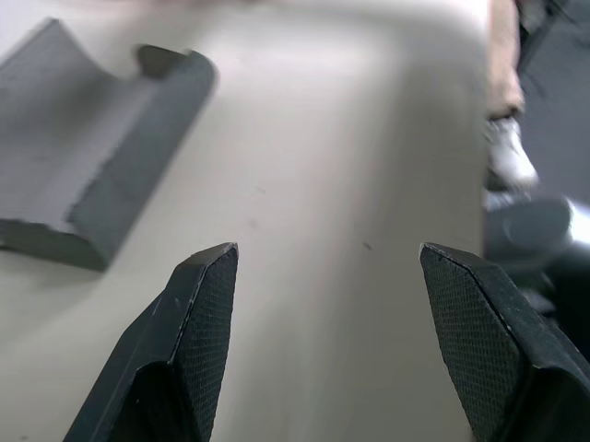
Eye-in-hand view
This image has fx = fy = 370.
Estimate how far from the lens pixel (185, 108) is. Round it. 0.23 metres
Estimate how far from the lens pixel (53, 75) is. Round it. 0.23 metres
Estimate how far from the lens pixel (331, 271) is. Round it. 0.18 metres
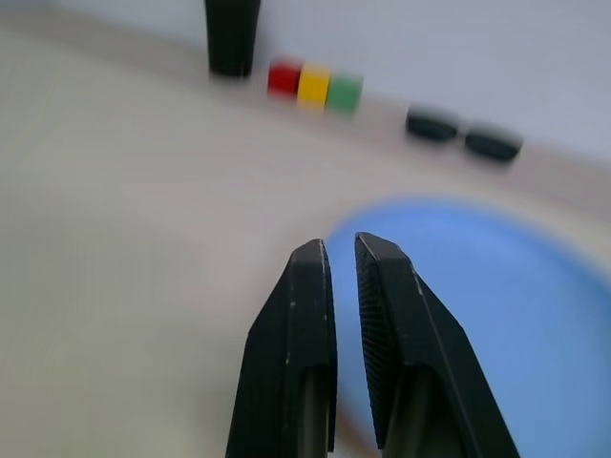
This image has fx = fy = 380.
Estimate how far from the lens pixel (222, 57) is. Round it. 0.53 metres
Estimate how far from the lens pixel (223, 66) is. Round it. 0.54 metres
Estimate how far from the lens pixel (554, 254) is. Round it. 0.26 metres
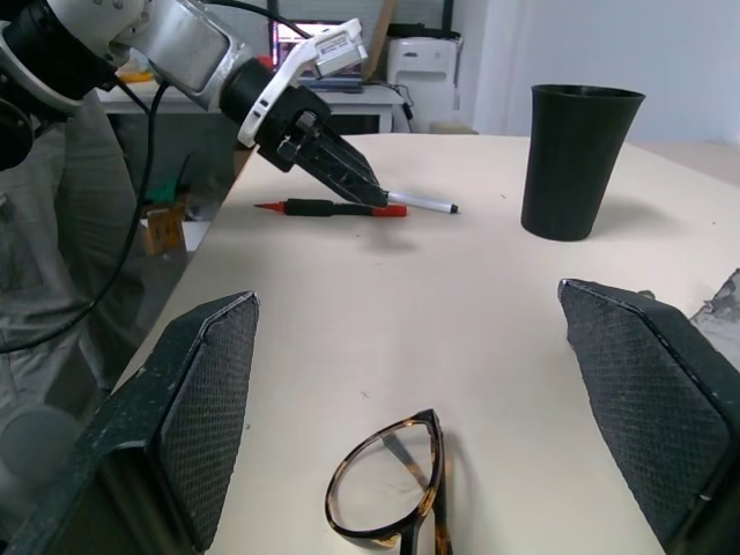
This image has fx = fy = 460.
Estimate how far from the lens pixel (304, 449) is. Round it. 0.19 metres
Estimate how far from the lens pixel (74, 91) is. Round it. 0.32 metres
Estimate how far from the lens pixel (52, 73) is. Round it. 0.30 metres
